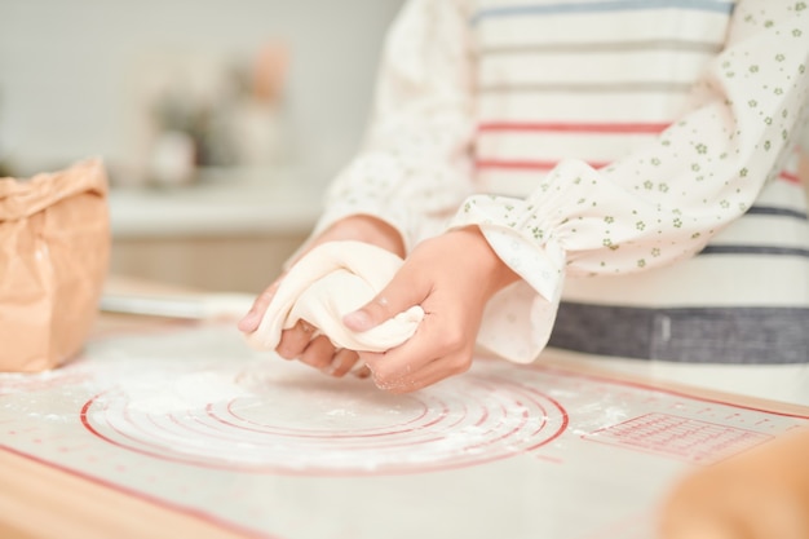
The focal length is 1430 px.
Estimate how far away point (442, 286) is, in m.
0.921
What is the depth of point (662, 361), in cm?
111.9
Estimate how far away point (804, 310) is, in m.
1.111
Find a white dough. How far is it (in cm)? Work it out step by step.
Location: (336, 297)
Endpoints: (247, 335), (418, 305)
Size in pixels = √((418 - 247)² + (335 - 305)²) = 174 px
Physical size ≈ 11.5 cm
Distance = focal length × physical size / size in pixels = 1430 × 11.5 / 174 = 94.5 cm
